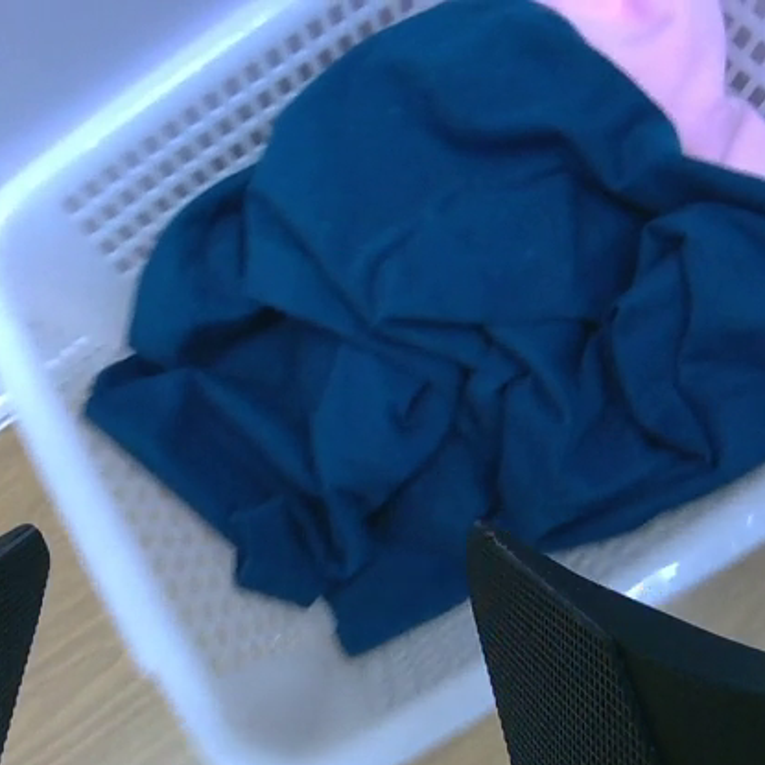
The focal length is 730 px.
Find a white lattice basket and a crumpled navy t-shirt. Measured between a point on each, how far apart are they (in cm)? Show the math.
White lattice basket: pixel (54, 424), depth ≈ 26.6 cm
Crumpled navy t-shirt: pixel (478, 351), depth ≈ 26.1 cm
Gap in the image plane ≈ 15.7 cm
Depth gap = 26.6 - 26.1 = 0.5 cm
Distance = √(gap in the image plane² + depth gap²) = √(15.7² + 0.5²) = 15.7 cm
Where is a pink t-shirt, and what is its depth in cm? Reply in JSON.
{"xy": [662, 56], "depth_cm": 26.6}
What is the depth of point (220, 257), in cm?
32.8
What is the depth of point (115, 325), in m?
0.333
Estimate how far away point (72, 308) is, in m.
0.310
